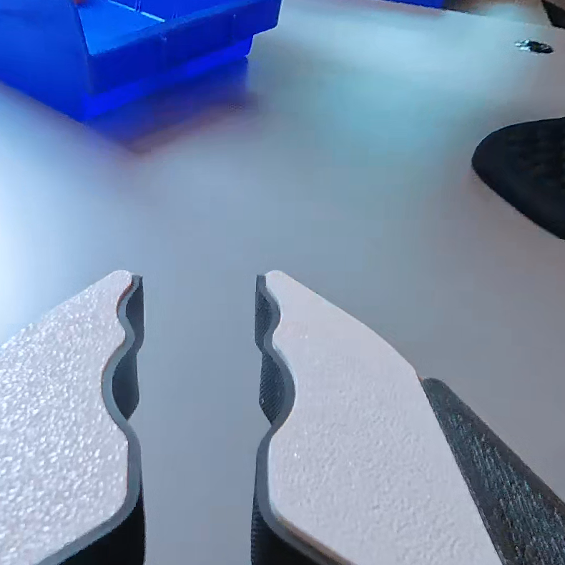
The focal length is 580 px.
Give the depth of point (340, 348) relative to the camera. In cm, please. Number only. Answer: 10.3
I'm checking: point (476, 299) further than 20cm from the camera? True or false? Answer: True.
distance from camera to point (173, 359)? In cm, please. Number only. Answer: 23.8
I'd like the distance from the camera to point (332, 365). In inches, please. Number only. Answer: 3.9
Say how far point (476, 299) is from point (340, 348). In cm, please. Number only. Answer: 21.6
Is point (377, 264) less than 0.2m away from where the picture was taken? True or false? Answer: False.
